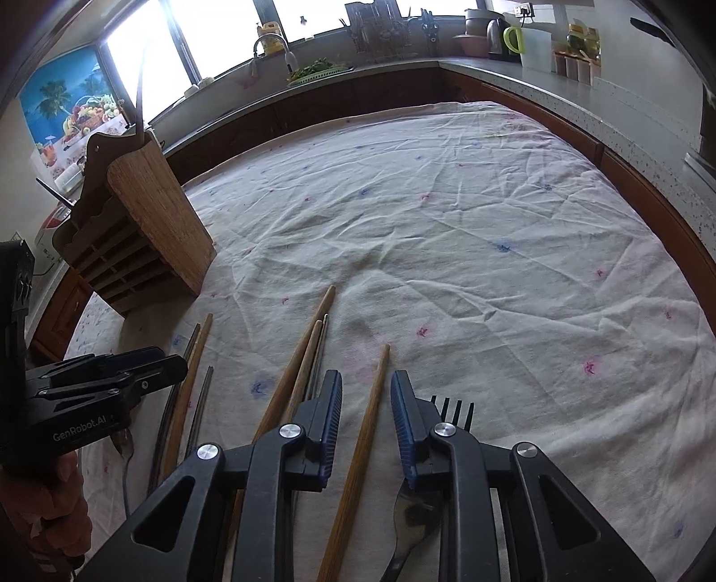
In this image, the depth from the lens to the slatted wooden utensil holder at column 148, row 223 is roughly 15 centimetres.
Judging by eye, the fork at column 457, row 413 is 11 centimetres from the camera.
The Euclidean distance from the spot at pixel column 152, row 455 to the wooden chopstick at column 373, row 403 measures 16 centimetres.
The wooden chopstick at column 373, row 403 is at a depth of 12 centimetres.
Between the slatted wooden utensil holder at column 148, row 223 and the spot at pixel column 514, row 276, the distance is 25 centimetres.
